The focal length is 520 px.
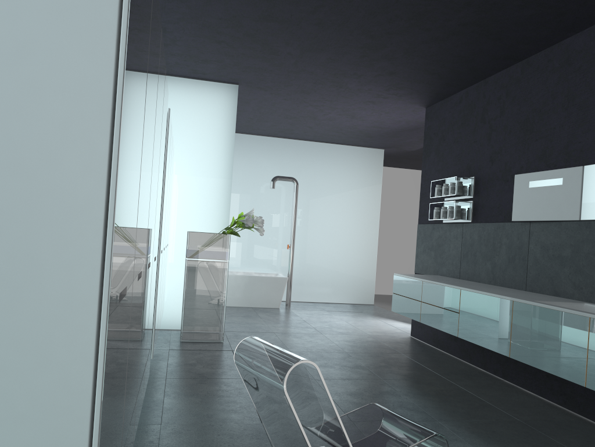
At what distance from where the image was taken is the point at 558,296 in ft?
17.3

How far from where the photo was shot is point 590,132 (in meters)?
5.02

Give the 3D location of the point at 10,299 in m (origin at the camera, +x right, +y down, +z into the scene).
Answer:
(-0.73, 0.16, 1.31)

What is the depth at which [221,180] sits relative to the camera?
309 inches

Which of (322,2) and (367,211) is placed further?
(367,211)

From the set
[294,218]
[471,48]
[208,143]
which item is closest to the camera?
[471,48]

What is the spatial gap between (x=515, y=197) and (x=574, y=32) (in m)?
1.78

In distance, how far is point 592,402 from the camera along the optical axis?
4768 millimetres

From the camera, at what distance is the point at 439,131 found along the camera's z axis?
8.04 meters

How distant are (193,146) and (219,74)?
44.2 inches

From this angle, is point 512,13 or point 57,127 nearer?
point 57,127

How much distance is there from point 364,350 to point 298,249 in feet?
16.8

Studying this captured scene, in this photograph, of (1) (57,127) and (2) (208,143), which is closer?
(1) (57,127)

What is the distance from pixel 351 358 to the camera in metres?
6.63

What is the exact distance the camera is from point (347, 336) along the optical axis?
8181 mm

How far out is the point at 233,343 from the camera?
706 centimetres

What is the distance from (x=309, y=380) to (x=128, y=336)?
126 cm

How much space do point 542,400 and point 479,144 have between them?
332 cm

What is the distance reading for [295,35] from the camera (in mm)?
5843

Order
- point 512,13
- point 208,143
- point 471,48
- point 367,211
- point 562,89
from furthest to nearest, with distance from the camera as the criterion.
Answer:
point 367,211
point 208,143
point 471,48
point 562,89
point 512,13

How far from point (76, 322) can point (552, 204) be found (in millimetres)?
5180

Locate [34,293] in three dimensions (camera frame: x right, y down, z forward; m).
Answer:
(-0.68, 0.15, 1.32)

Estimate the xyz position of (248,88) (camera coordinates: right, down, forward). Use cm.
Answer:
(-77, -229, 811)
